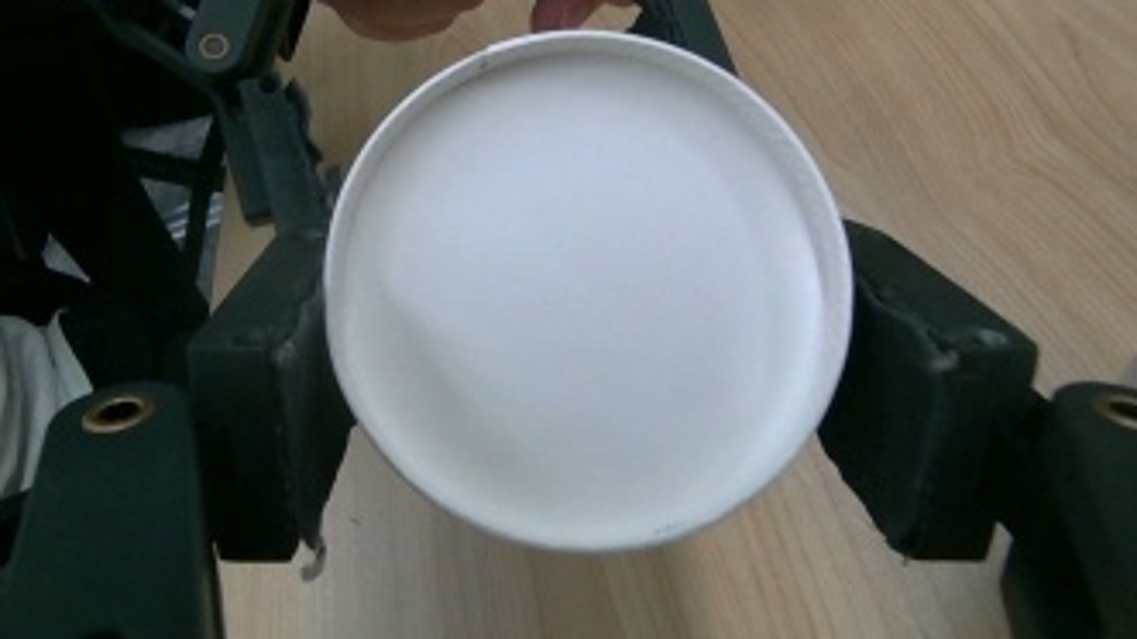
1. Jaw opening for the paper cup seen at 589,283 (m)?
Looks like 0.055 m.
